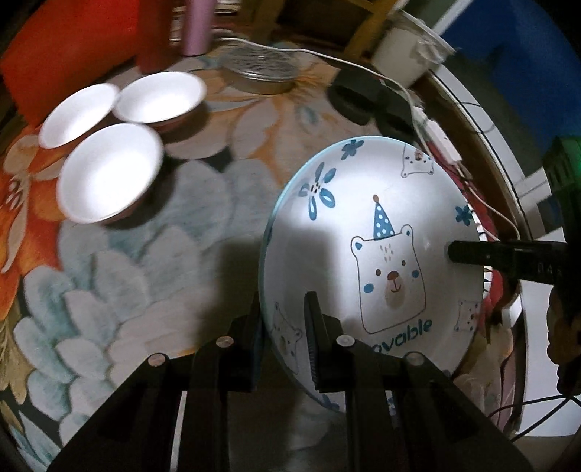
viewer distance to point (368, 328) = 0.137 m
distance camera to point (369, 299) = 0.142 m
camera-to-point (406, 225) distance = 0.160 m
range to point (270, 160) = 0.264 m
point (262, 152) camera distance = 0.265 m
